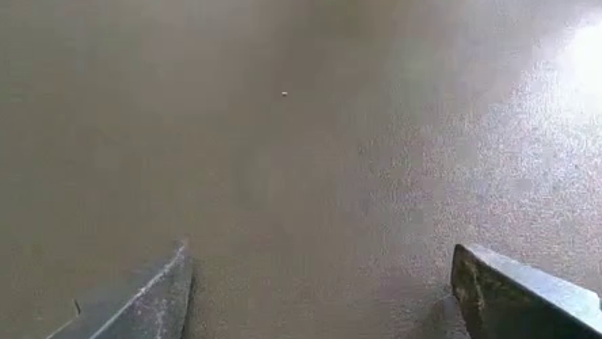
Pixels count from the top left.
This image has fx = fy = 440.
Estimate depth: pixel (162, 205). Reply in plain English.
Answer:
The camera is 11.9 cm from pixel (162, 205).
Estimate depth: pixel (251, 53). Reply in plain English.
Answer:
The camera is 15.7 cm from pixel (251, 53).
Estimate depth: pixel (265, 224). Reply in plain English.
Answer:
The camera is 11.8 cm from pixel (265, 224).
